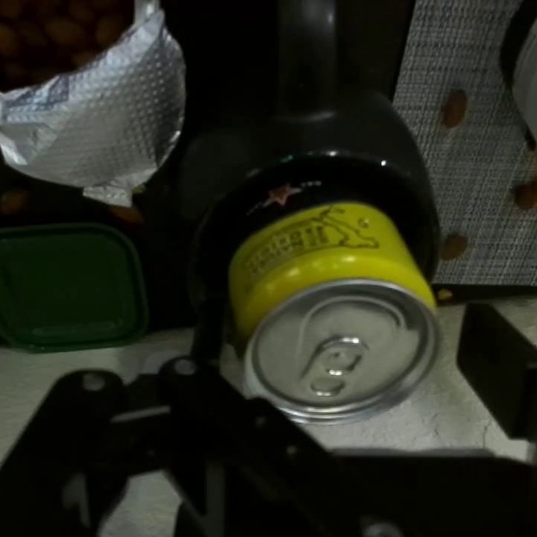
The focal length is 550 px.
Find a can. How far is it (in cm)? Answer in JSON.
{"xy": [329, 289], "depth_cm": 13.4}
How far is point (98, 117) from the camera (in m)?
0.182
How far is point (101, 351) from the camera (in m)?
0.338
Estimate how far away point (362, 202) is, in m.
0.162
